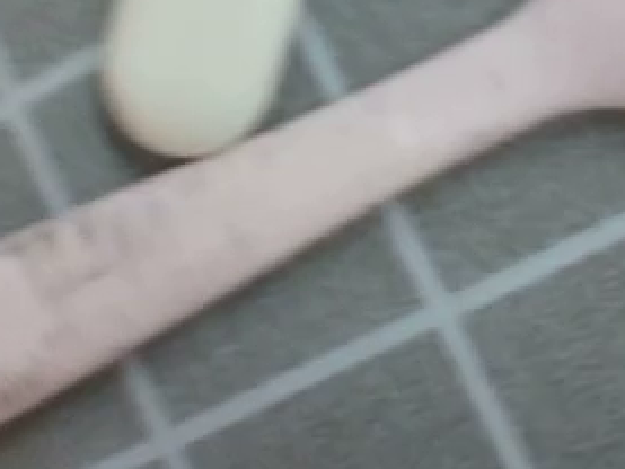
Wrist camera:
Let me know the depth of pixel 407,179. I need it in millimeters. Approx. 158 mm
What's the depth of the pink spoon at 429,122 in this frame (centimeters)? Approx. 15.5 cm
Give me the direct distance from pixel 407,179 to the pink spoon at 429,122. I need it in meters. Approx. 0.007 m
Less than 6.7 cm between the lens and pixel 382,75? No
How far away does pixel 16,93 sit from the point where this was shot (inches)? Approx. 6.9 in
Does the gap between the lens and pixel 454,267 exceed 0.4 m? No
